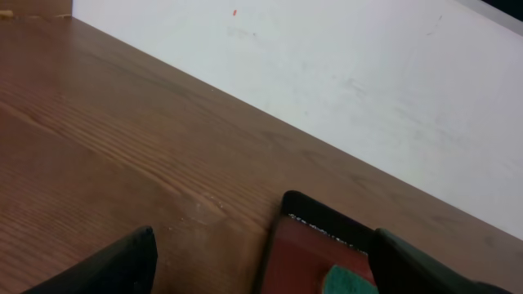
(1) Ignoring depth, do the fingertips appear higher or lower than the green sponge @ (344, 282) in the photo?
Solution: The fingertips are higher in the photo.
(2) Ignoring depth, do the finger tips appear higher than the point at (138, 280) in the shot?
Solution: Yes.
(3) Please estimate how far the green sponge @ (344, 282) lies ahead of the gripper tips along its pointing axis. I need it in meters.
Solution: Something like 0.112 meters.
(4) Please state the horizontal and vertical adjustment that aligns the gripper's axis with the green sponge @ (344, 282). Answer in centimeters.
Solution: You'd move 8.3 centimeters to the right and 17.2 centimeters down.
